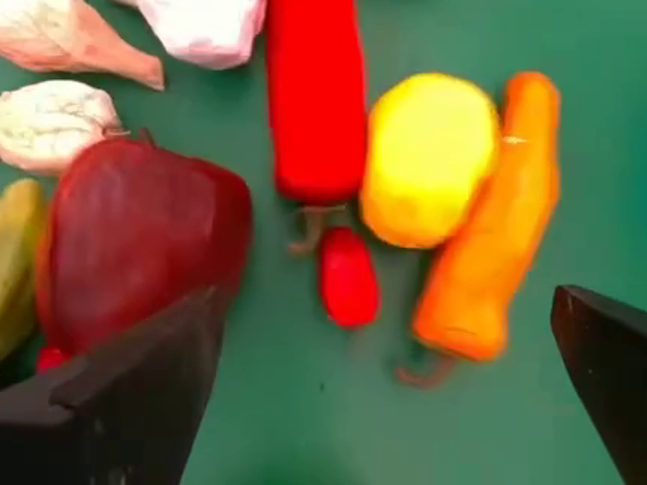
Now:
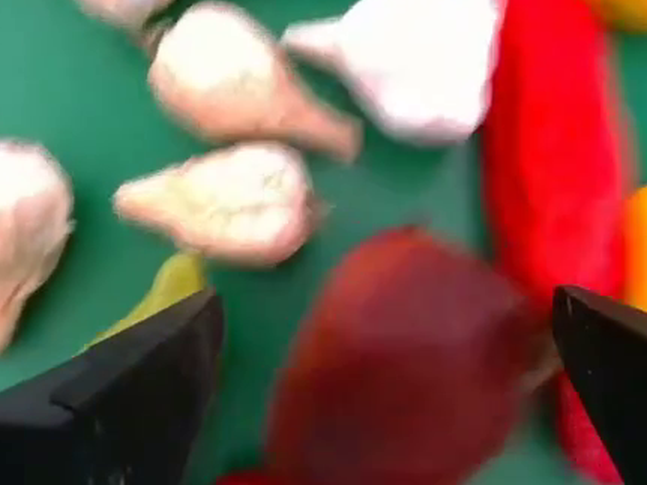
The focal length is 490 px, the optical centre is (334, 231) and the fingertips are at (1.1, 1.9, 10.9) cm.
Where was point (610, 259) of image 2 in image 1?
[348, 157]
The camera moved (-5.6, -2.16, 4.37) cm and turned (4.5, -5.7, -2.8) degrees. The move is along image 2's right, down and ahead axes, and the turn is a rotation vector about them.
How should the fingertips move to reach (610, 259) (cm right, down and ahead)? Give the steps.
Same point in image 1: (348, 157)
Lens distortion: small
Corrected for the turn = (348, 157) rotated by (-4.5, 5.7, 2.8) degrees = (399, 198)
Disparity in x = 399 − 610 = -211 px
Pixels from centre = 399 − 334 = 65 px
Depth = (focal length × move right − pixels from centre × move ahead) / disparity = (490 × (-5.6) − 65 × 4.37) / (-211) = (-2744 − 284.05) / (-211) = -3028.05 / (-211) = 14.4 cm
Right of the camera = (x − centre x) × depth / focal length = (610 − 334) × 14.4 / 490 = 8.1 cm
Down from the camera = (y − centre y) × depth / focal length = (259 − 231) × 14.4 / 490 = 0.8 cm
Offset = (right, down, depth) − fingertips = (8.1, 0.8, 14.4) − (1.1, 1.9, 10.9) = (7.0, -1.1, 3.5) cm
Between the fingers? no
